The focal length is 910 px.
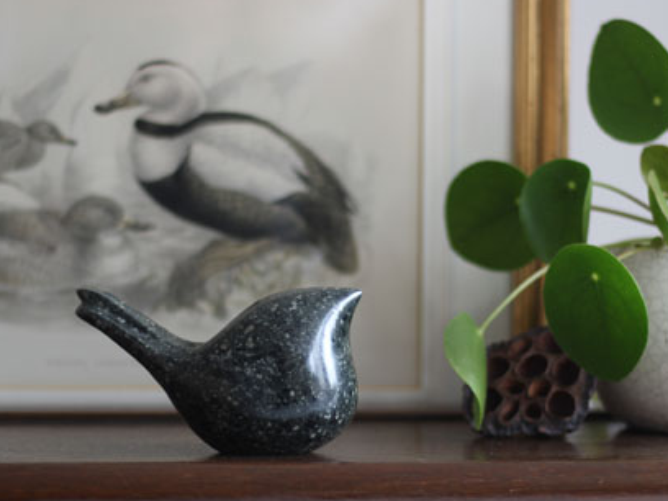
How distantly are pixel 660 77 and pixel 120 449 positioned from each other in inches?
17.6

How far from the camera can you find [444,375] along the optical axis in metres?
0.76

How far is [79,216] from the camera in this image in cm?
77

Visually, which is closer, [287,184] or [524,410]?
[524,410]

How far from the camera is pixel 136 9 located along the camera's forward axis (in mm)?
771

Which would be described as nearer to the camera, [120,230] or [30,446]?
[30,446]

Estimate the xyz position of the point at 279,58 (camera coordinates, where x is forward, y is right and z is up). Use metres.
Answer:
(0.77, -0.05, 0.16)

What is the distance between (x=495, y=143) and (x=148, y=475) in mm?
422

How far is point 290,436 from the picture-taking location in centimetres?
54

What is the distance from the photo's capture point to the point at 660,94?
645 millimetres

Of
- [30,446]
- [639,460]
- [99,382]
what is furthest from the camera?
[99,382]

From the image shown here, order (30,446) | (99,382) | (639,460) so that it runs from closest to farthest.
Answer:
(639,460) < (30,446) < (99,382)

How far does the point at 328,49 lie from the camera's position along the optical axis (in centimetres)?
77

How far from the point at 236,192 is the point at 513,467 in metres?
0.36

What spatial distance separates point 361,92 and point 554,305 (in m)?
0.29

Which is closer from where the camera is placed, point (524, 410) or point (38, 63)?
point (524, 410)

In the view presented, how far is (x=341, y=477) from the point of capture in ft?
1.62

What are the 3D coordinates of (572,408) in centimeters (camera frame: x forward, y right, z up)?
(62, 16, -11)

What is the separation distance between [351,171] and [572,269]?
26 cm

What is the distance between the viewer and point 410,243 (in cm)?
77

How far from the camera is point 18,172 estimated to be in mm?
768

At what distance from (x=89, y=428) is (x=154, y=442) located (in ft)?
0.36

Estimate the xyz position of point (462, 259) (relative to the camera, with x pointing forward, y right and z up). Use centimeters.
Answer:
(76, 11, -1)
